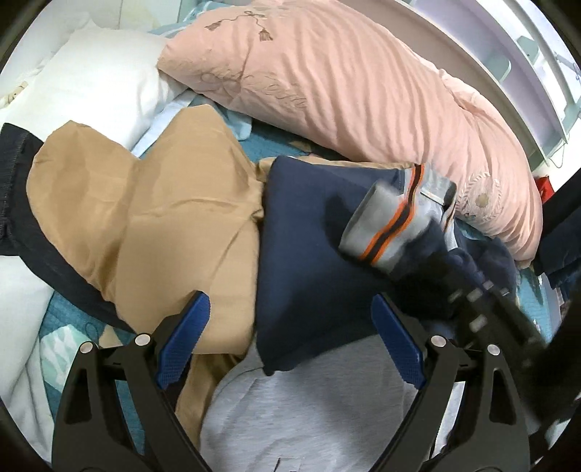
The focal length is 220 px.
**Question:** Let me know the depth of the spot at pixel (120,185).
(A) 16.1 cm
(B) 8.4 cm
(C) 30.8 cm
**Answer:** A

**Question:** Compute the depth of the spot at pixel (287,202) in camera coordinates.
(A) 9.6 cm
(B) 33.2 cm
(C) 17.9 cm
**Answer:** C

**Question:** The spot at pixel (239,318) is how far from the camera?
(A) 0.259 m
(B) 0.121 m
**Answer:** B

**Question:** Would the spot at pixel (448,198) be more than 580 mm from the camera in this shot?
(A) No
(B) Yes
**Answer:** A

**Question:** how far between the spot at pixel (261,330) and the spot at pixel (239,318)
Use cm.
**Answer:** 1.7 cm.

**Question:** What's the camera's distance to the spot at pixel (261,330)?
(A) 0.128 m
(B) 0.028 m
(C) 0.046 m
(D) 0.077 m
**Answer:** A

